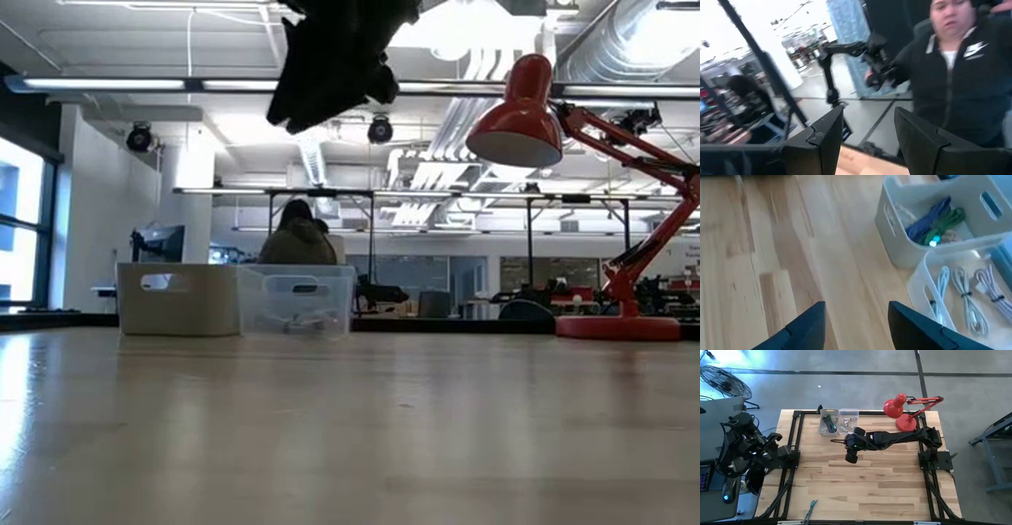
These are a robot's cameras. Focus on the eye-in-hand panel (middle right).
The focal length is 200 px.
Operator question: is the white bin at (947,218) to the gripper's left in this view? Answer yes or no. no
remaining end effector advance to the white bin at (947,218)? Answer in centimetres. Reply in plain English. In the pointing direction, the distance still to close between the jaws and the white bin at (947,218) is 28.2 centimetres.
